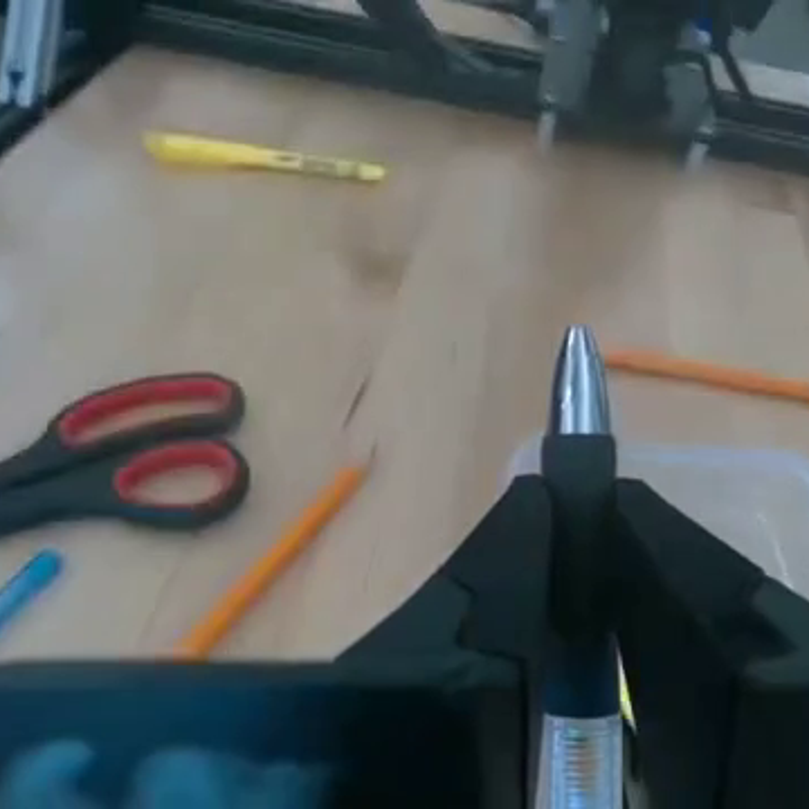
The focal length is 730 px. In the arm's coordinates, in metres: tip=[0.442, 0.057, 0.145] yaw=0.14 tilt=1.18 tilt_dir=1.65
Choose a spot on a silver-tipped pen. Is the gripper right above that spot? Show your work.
Silver-tipped pen: pixel (578, 394)
Going straight down, the gripper lands at: (585, 530)
Offset right in the picture: about -0.003 m
Offset up in the picture: about 0.014 m
Picture right, in the arm's axes = (cos(yaw), sin(yaw)) = (cos(0.14), sin(0.14)) = (0.990, 0.140)
Picture up, in the arm's axes = (-sin(yaw), cos(yaw)) = (-0.140, 0.990)
Move = offset right * picture right + offset up * picture up = -0.003 * (0.990, 0.140) + 0.014 * (-0.140, 0.990) = (-0.005, 0.013) m
New position = tip + move = (0.442, 0.057) + (-0.005, 0.013) = (0.437, 0.070) m
Length of the move = sqrt((-0.005)^2 + 0.013^2) = 0.014 m
Lined up (within 0.02 m)? 0.014 < 0.02, so yes
